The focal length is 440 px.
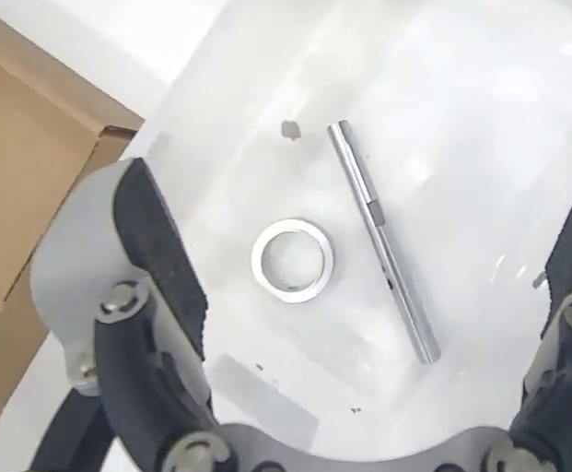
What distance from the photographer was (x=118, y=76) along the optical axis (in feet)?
0.96

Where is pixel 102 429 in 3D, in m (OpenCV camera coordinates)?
(-0.035, 0.037, 0.094)

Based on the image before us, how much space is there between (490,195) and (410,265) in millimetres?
66

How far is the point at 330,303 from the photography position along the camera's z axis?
284 millimetres

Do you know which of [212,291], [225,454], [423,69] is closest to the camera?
[225,454]

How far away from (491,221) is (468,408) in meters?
0.12

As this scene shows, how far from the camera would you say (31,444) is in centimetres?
32.6

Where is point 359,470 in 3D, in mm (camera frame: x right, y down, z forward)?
(10, 33, 64)

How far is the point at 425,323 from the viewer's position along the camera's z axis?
0.27 meters

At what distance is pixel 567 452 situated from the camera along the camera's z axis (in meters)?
0.07

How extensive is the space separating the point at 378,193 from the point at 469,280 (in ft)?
0.26

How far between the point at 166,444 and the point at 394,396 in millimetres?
236

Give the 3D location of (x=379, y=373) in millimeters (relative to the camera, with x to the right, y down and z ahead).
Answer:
(59, 86, 282)

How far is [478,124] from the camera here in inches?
10.07

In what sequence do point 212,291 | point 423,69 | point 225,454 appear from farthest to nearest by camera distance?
point 212,291 → point 423,69 → point 225,454

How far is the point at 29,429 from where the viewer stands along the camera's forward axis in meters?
0.33

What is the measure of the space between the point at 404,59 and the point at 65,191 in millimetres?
237

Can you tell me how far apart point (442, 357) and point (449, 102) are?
15.9 cm

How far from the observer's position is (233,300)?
293 mm

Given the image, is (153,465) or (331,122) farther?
(331,122)

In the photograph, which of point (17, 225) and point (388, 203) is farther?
point (17, 225)

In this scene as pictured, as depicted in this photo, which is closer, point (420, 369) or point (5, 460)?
point (420, 369)

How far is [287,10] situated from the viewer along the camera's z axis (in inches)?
10.11
